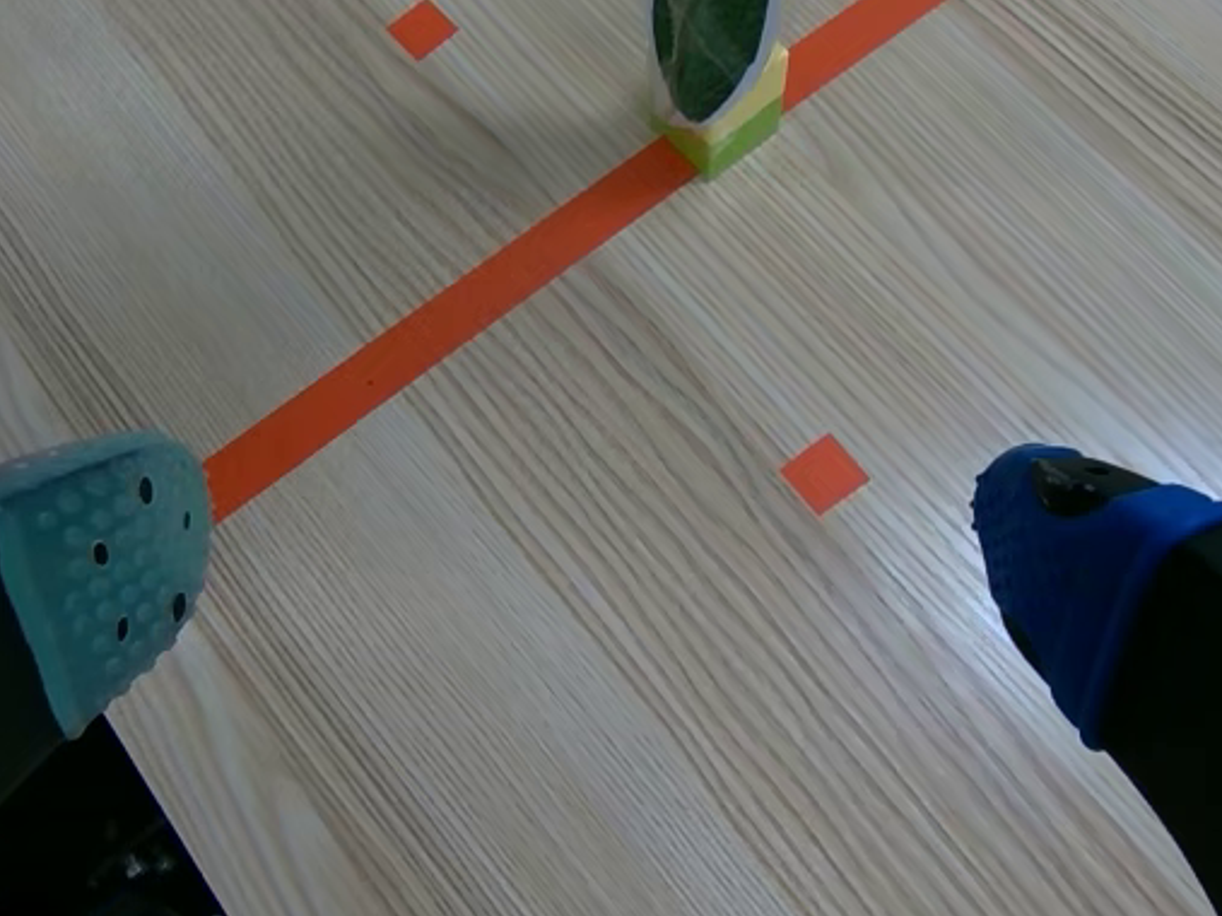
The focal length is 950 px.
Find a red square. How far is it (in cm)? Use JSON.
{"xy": [823, 476], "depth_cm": 28.9}
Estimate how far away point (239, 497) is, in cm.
28.9
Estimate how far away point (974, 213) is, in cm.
31.5
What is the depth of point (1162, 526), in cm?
8.6
